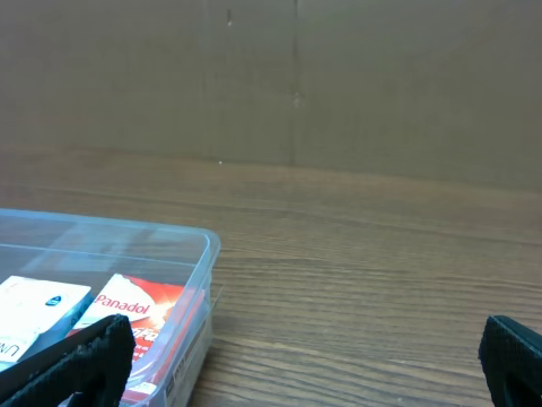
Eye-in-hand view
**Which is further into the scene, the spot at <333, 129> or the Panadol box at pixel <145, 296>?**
That would be the spot at <333, 129>.

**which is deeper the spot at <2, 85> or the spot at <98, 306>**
The spot at <2, 85>, I'd say.

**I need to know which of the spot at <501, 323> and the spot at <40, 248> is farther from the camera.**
The spot at <40, 248> is further.

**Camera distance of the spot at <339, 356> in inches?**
Maybe 11.8 inches.

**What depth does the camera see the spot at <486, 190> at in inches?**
Close to 21.9 inches.

